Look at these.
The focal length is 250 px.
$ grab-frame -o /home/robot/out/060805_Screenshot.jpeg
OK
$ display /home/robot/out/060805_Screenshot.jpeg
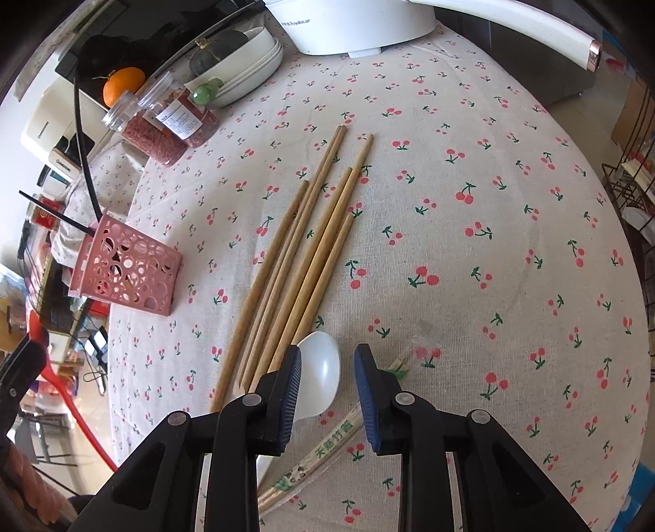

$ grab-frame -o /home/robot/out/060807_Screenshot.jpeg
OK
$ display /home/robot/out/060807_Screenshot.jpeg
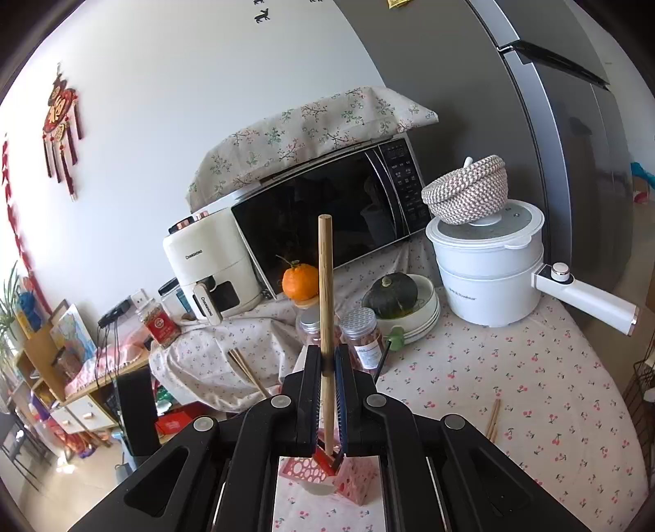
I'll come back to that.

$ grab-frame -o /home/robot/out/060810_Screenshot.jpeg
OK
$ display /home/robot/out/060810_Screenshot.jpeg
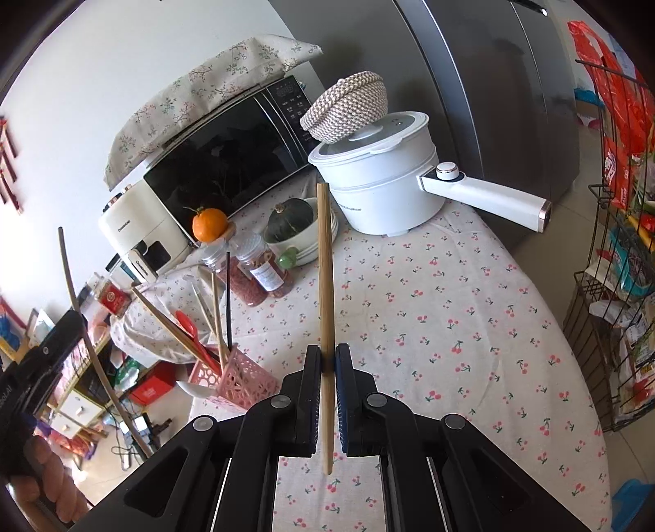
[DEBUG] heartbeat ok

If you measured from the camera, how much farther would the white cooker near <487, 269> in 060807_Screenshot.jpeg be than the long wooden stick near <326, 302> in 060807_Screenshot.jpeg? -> around 8.2 in
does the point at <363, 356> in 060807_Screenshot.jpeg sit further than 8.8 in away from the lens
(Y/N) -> Y
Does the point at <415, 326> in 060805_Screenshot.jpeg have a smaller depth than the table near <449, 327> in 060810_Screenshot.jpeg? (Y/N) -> Y
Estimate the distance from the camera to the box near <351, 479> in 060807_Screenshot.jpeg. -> around 8.8 in
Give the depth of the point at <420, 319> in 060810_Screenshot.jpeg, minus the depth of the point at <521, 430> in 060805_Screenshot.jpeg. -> 9.0 in
